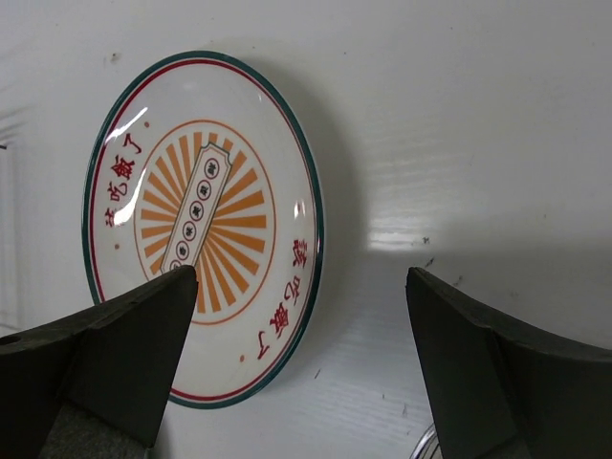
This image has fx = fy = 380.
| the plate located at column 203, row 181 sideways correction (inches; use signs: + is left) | 2.5 |
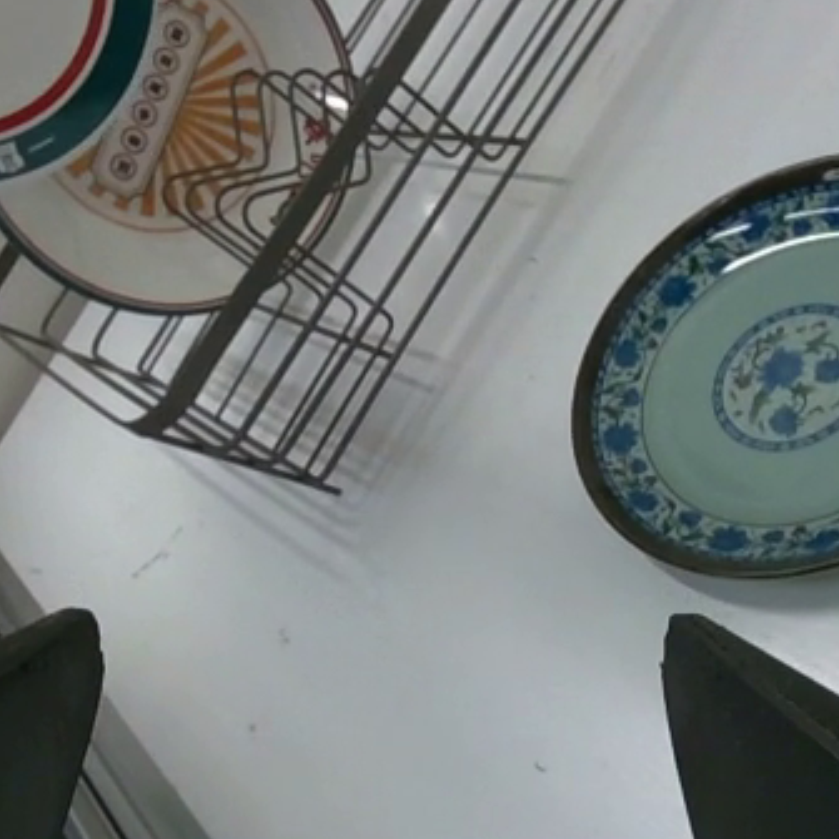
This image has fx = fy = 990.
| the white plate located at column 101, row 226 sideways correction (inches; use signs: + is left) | 5.9 |
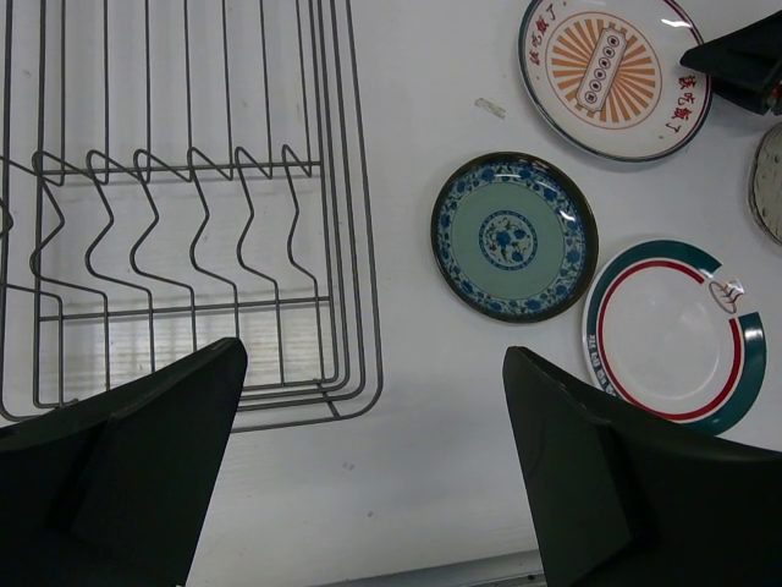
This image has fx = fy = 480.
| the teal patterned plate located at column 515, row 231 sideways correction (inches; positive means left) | -4.4 |
